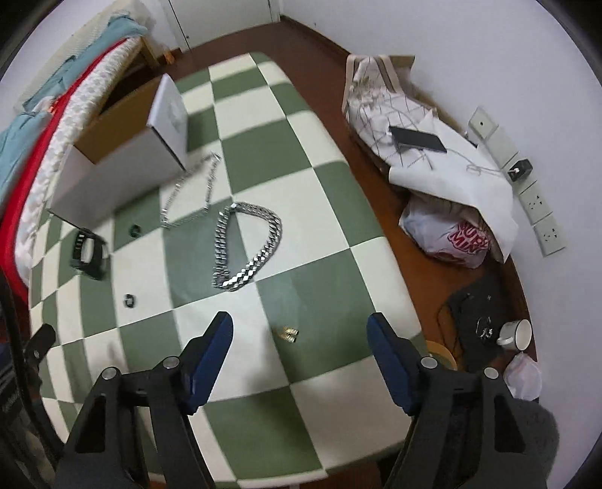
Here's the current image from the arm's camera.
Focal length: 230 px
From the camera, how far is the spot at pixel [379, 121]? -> 51.3 centimetres
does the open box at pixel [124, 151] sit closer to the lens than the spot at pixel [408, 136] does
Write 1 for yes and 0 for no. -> 1
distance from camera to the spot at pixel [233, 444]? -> 13.5 centimetres
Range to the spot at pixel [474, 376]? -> 6.1 centimetres
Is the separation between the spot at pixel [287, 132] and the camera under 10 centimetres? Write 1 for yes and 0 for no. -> 0
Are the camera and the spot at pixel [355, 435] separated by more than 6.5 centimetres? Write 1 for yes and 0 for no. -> 1
